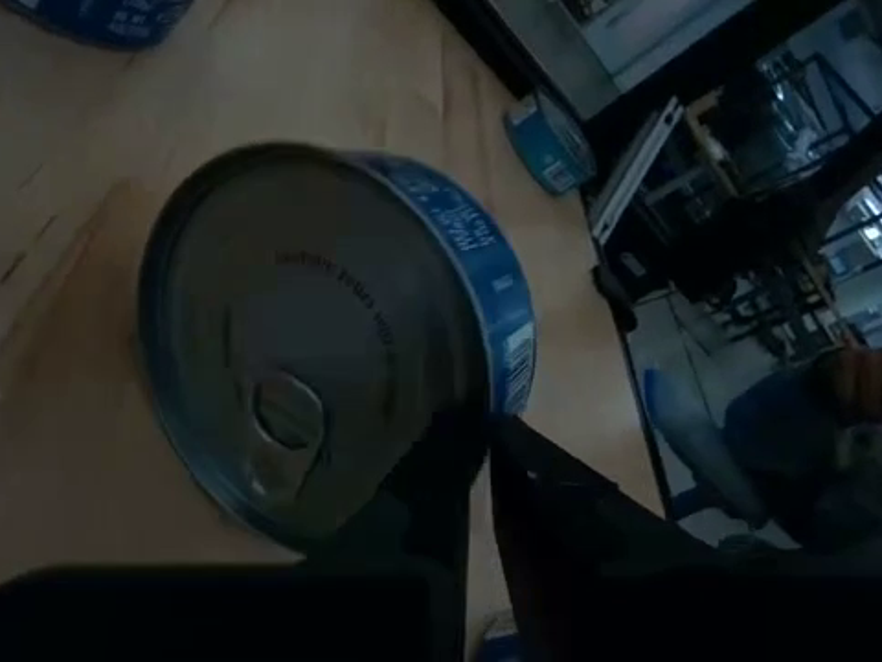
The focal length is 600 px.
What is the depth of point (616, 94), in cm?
56.6
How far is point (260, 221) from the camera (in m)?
0.113
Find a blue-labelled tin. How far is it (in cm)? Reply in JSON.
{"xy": [337, 313], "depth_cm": 11.2}
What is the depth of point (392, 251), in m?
0.105
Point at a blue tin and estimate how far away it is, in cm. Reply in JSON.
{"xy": [544, 131], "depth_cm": 44.7}
